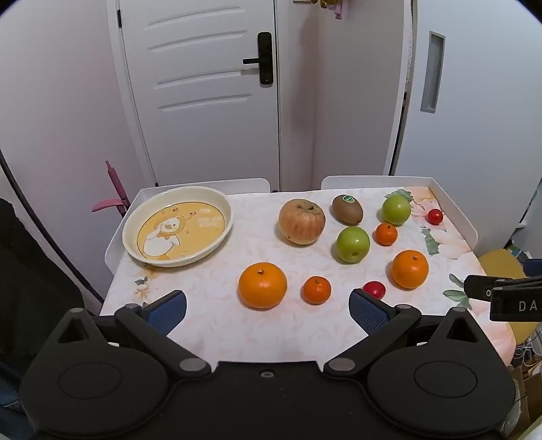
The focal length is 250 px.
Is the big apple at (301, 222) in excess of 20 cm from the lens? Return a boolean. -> true
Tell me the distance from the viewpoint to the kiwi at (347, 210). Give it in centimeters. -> approx. 42.6 cm
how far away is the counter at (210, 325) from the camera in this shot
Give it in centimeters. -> approx. 30.7 cm
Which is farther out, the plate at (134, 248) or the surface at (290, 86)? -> the surface at (290, 86)
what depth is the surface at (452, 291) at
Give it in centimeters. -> approx. 31.8 cm
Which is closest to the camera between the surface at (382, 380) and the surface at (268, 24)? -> the surface at (382, 380)
